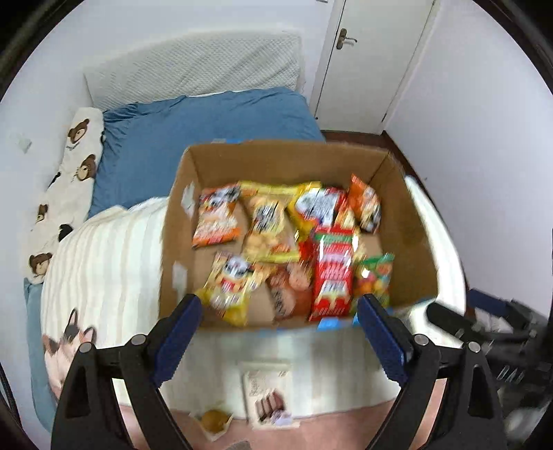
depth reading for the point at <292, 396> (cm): 27.1
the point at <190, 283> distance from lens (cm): 30.2
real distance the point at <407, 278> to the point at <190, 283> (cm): 33.9
